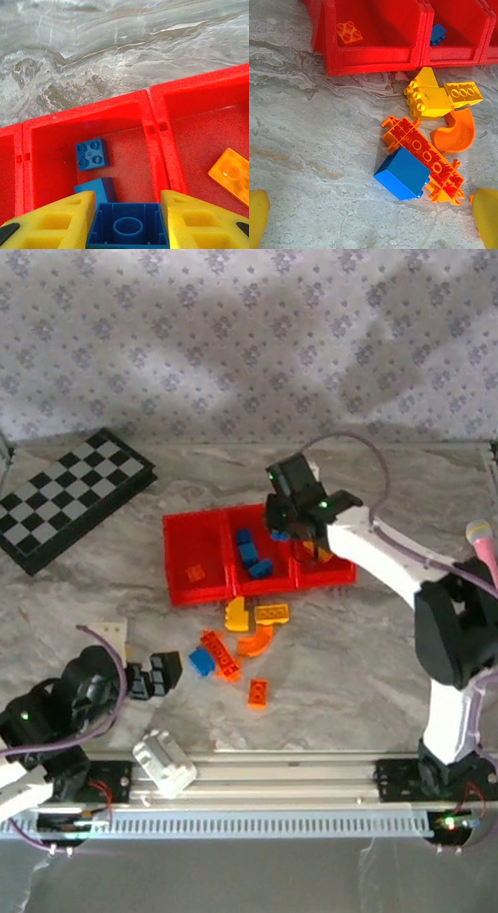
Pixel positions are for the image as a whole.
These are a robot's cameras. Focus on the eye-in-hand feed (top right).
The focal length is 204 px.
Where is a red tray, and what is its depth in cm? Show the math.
Location: (369, 57)
Opposite edges: (312, 37), (422, 37)
Size in the image = 422 - 312 = 110 px
Actual size: about 12.9 cm
Distance = focal length * actual size / size in the image = 204 * 12.9 / 110 = 23.9 cm
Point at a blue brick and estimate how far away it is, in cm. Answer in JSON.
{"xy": [403, 174], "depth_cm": 18.8}
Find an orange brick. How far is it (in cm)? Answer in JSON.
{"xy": [348, 31], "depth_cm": 27.1}
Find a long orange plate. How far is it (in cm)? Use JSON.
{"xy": [426, 156], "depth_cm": 22.2}
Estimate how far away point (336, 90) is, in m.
0.24
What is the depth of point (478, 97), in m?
0.29
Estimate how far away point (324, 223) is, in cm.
17.7
